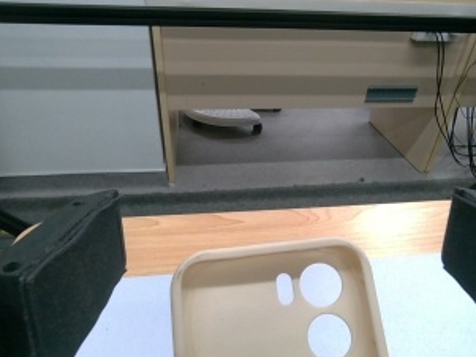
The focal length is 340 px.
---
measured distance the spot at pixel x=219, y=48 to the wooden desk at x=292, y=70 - 0.28m
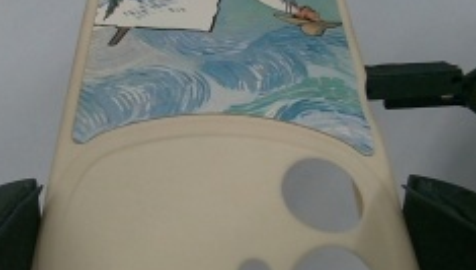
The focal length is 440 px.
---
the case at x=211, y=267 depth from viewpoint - 0.08m
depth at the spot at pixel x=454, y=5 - 0.39m
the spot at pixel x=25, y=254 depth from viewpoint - 0.07m
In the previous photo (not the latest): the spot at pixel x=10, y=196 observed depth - 1.38m
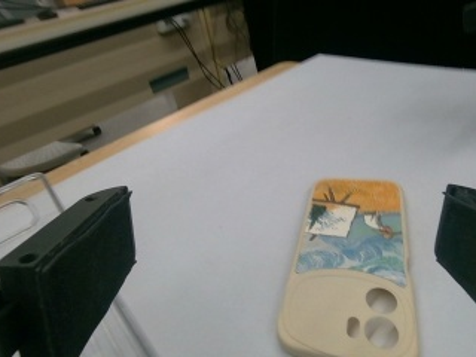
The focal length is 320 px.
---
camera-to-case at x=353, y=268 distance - 0.22m
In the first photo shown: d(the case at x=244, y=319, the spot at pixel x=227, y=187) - 1.33m
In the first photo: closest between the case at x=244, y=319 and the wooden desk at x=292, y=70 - the case
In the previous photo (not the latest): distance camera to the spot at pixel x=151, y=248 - 0.08m
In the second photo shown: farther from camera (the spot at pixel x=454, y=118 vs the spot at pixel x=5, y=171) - the spot at pixel x=454, y=118
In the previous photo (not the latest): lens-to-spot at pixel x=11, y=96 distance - 0.28m
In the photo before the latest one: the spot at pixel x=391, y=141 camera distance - 0.30m
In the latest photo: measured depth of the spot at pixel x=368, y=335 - 0.19m
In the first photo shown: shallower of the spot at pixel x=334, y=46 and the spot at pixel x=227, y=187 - the spot at pixel x=334, y=46
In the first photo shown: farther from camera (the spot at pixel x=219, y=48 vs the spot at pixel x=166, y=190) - the spot at pixel x=166, y=190
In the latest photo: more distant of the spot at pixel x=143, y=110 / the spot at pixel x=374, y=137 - the spot at pixel x=143, y=110
